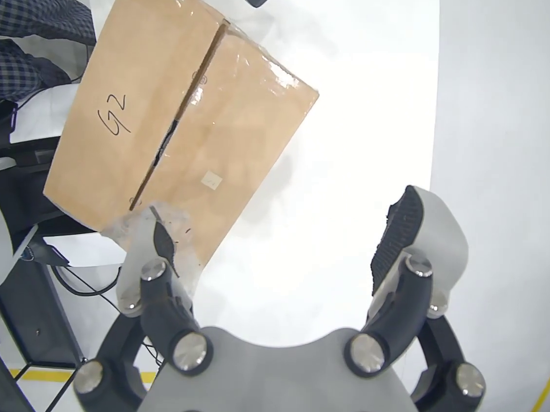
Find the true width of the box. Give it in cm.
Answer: ~23.4 centimeters
